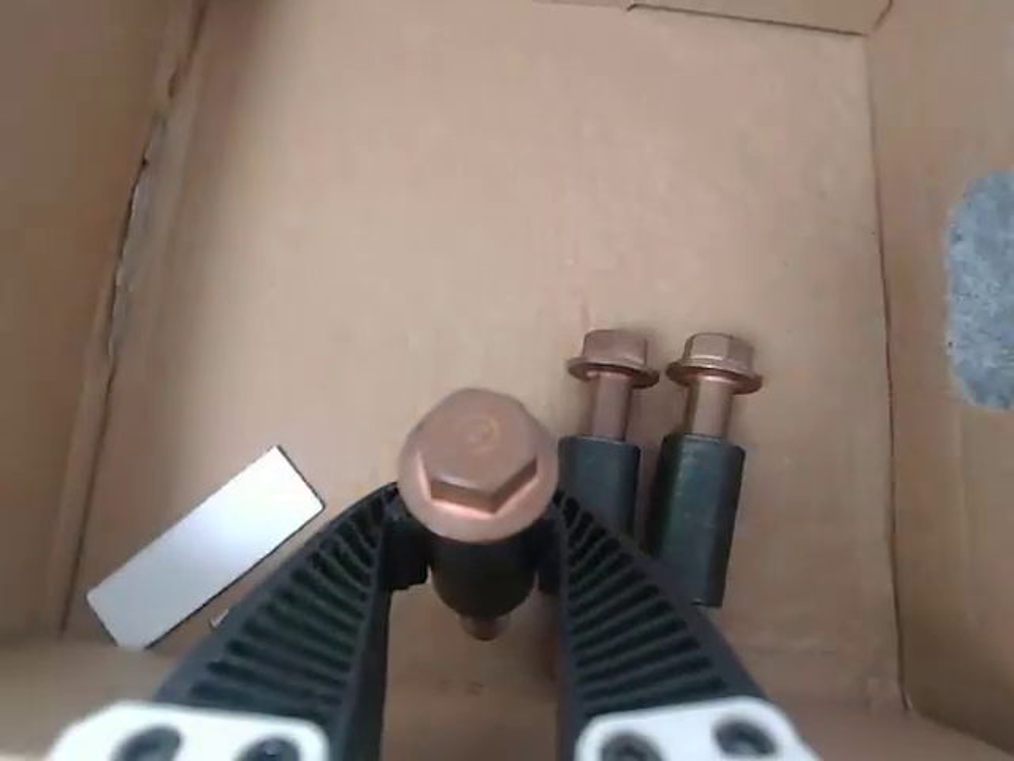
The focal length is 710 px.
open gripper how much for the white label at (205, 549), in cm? 1.9 cm
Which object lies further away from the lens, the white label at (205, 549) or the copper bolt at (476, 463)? The white label
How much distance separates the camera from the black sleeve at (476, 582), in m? 0.117 m
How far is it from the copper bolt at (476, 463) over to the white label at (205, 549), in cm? 9.2 cm
